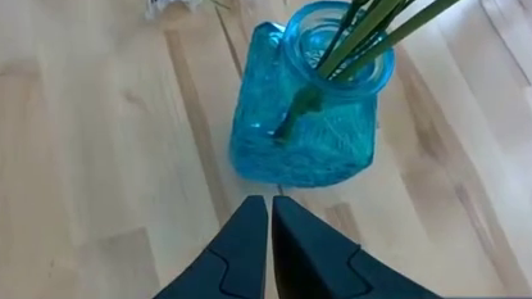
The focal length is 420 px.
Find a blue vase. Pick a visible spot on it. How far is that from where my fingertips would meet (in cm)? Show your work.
Where the fingertips would meet: at (277, 218), depth ≈ 10.9 cm
Blue vase: at (323, 154), depth ≈ 19.1 cm
Ahead = object depth − fingertip depth = 19.1 − 10.9 = 8.2 cm
Right of the fingertips ≈ 2.9 cm
Down from the fingertips ≈ -1.5 cm
Total distance = √(ahead² + right² + down²) = √(8.2² + 2.9² + (-1.5)²) = 8.8 cm
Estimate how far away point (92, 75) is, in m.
0.28
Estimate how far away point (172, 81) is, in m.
0.29
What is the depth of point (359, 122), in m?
0.19
